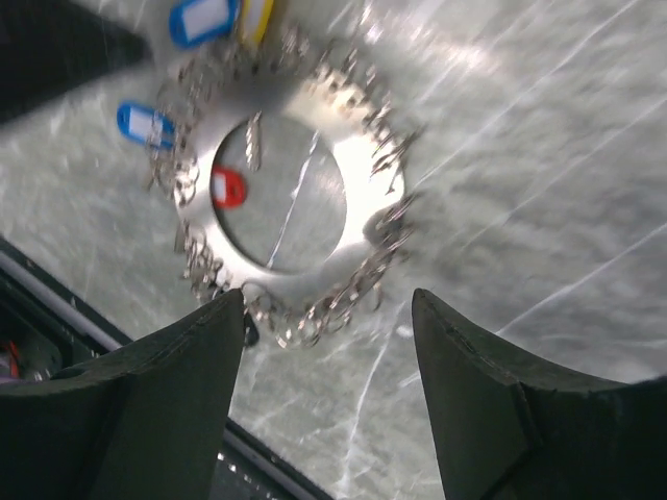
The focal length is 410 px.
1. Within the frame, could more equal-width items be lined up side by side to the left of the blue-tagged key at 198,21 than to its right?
No.
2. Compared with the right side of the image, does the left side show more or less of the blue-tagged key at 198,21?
More.
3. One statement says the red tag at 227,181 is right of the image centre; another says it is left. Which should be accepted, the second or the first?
The second.
